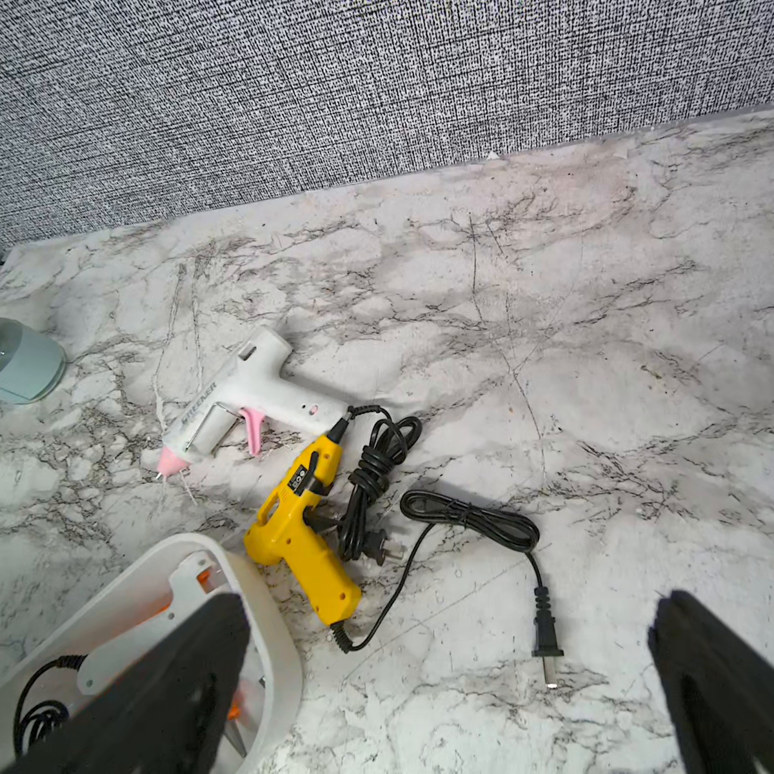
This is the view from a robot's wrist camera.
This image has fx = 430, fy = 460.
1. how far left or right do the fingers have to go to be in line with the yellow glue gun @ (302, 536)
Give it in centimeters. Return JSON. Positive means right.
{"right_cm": -12.2}
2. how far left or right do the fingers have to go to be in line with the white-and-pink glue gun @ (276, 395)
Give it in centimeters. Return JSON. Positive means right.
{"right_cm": -16.8}
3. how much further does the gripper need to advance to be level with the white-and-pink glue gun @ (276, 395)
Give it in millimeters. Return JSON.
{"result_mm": 297}
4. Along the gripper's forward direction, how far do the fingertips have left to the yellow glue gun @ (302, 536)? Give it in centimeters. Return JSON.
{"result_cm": 19.7}
